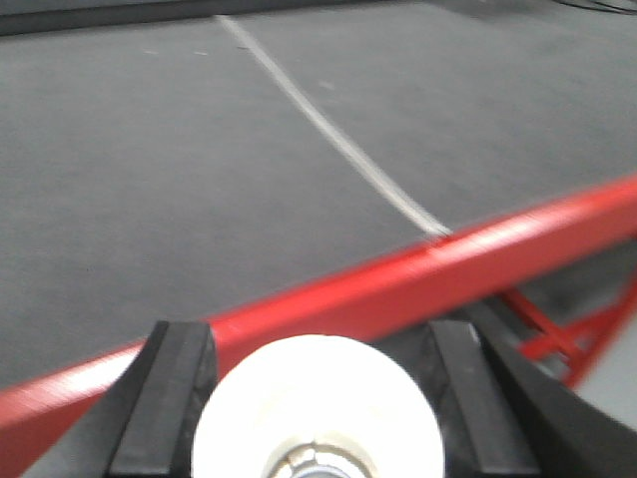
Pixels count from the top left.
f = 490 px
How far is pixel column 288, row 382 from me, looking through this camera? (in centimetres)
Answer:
11.8 centimetres
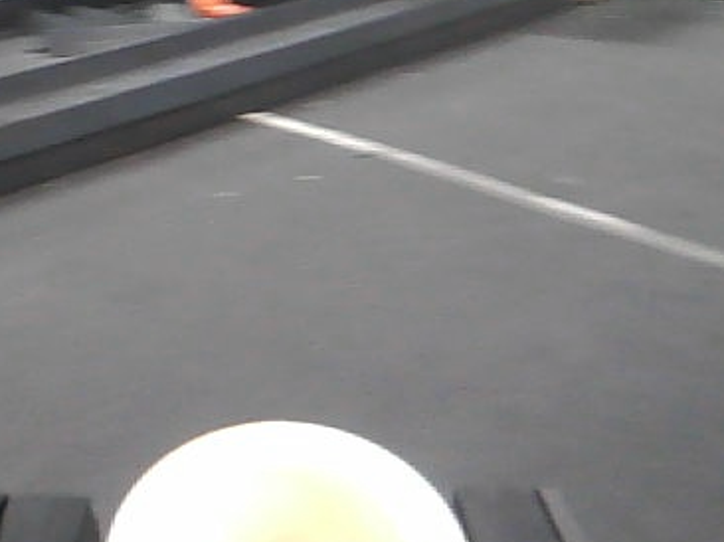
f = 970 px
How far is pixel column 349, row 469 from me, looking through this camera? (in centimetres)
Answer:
13.2 centimetres
